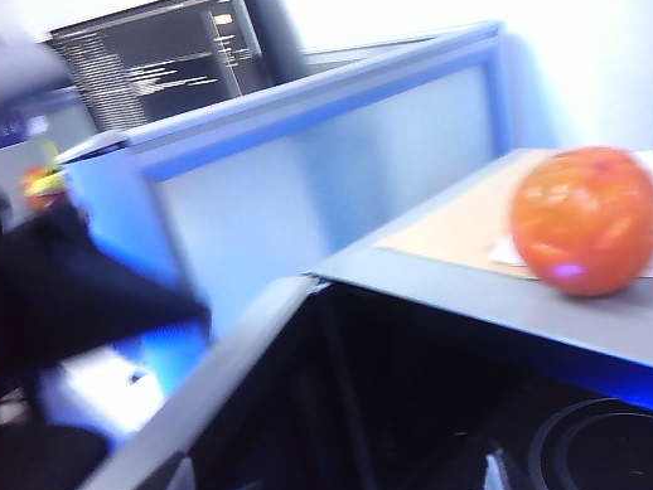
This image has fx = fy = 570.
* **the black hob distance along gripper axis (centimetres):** 24.4
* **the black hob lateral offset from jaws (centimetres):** right by 17.1
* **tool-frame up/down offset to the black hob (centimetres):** down by 32.9
